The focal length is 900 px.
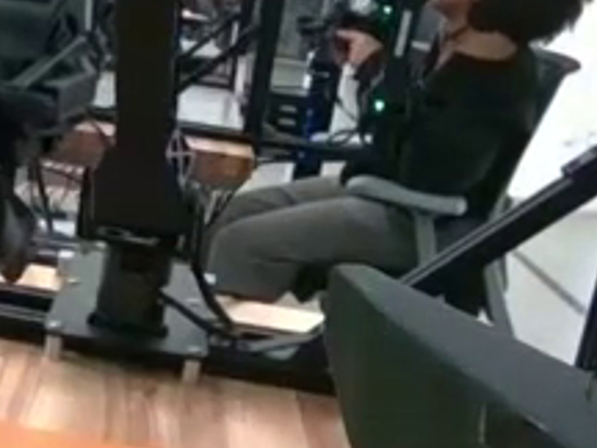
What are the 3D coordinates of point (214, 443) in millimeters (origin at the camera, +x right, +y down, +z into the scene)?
(-60, 149, 624)

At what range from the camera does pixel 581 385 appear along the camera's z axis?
84 mm

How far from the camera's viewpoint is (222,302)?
781mm

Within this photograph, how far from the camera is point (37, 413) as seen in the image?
1.974ft

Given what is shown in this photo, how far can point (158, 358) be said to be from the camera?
70.1cm

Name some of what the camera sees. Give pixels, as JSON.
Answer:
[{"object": "seated person", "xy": [440, 123]}]

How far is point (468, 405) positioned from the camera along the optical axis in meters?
0.08

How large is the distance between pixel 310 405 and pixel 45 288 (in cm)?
24.1

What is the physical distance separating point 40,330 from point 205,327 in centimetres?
13.3

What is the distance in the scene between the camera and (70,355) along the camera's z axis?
69.5 cm

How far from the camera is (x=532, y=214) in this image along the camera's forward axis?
0.73 meters

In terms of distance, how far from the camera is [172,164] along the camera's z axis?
2.153 ft

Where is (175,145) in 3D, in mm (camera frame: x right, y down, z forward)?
(-91, -57, 655)
